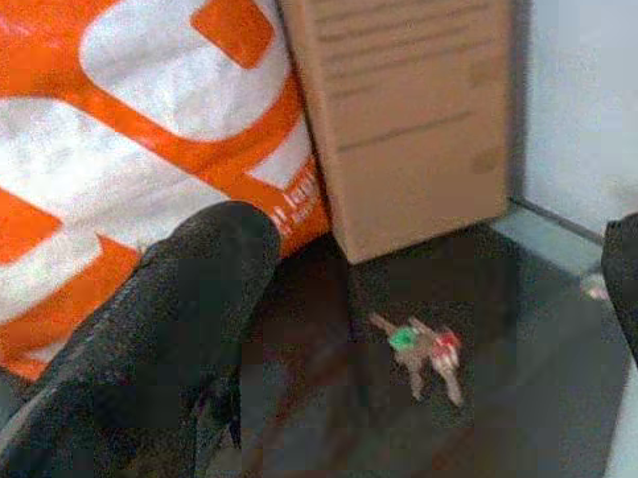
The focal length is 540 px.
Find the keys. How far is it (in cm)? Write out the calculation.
Position in the image: (422, 350)
Edges: (404, 366), (456, 337)
Apparent span = sqrt((456 - 404)^2 + (366 - 337)^2) = 60 px
True span: about 4.8 cm
Distance = focal length * true span / apparent span = 540 * 4.8 / 60 = 43.2 cm
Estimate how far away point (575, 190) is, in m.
0.542
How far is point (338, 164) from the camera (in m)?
0.455
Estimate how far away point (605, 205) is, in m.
0.521
